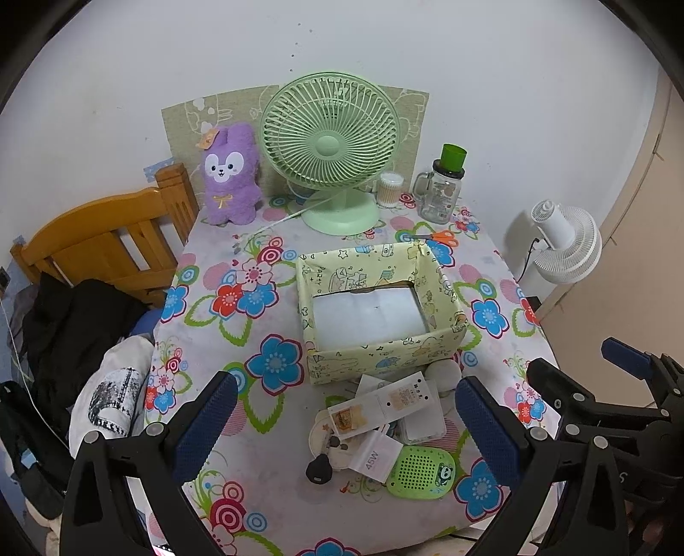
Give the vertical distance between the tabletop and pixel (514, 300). 0.0 cm
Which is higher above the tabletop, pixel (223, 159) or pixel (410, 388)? pixel (223, 159)
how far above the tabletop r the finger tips 22.4 cm
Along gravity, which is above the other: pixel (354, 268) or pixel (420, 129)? pixel (420, 129)
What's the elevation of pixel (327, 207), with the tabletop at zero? 2.4 cm
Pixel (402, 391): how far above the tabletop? 5.4 cm
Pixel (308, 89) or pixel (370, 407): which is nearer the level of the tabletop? pixel (370, 407)
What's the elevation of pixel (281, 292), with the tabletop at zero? 0.0 cm
